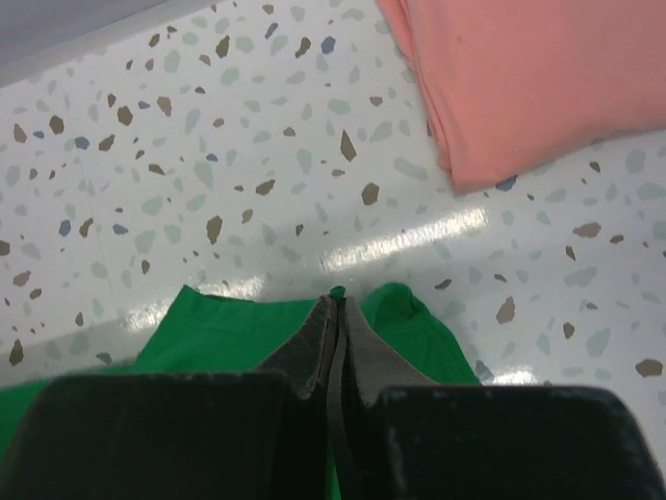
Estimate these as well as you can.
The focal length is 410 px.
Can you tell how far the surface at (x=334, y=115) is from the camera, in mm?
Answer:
About 350 millimeters
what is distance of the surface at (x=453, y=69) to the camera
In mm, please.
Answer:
About 309 millimeters
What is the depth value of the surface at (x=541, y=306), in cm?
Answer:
About 32.4 centimeters
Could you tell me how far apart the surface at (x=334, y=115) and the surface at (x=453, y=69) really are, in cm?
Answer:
About 10.2 centimeters
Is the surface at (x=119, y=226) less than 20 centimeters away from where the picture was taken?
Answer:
No
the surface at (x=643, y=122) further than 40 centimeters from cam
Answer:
No
